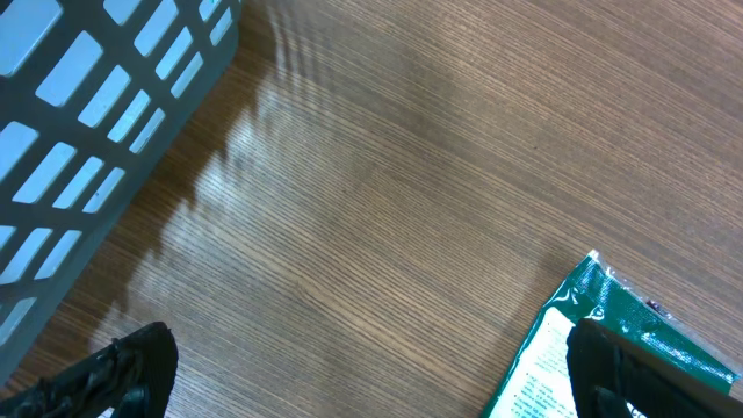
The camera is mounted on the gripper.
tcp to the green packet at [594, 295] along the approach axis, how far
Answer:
0.128 m
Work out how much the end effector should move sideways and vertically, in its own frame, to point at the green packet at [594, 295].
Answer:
right: 0.148 m, down: 0.088 m
